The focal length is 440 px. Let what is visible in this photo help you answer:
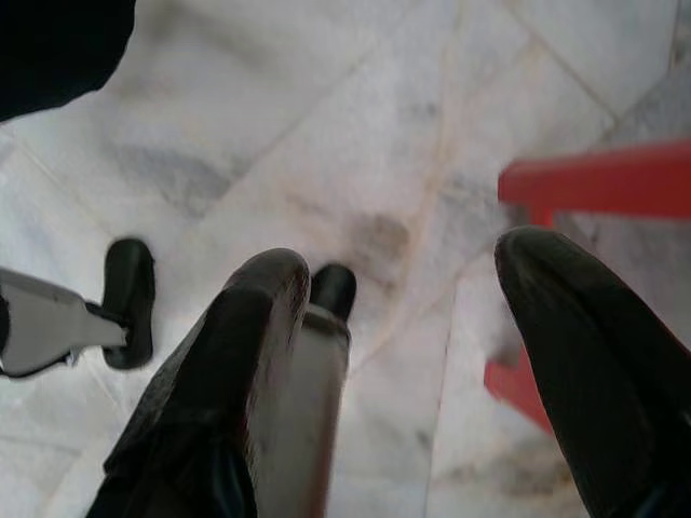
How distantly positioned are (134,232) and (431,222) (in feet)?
1.453

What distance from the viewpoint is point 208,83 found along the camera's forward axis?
24.46 inches

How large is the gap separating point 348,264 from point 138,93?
39.2 cm

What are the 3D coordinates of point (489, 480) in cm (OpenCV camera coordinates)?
(22.1, 34.8, 67.1)

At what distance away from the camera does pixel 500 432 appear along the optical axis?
66.3 centimetres

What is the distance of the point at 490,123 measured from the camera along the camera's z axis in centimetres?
62.3

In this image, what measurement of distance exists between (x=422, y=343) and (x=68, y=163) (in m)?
0.591

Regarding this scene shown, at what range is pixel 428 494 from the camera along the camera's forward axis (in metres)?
0.671

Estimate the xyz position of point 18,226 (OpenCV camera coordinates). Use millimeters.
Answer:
(-499, -46, 656)

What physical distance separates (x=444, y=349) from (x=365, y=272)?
16.5 centimetres

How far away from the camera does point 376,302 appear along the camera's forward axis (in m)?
0.651

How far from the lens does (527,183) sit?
1.861 feet

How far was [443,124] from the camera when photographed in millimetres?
623

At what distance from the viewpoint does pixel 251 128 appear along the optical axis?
626 mm

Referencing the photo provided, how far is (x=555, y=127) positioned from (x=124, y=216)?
25.47 inches

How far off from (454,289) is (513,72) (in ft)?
1.058

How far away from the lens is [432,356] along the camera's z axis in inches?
25.73

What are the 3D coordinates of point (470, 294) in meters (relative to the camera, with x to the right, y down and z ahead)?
(0.182, 0.057, 0.645)
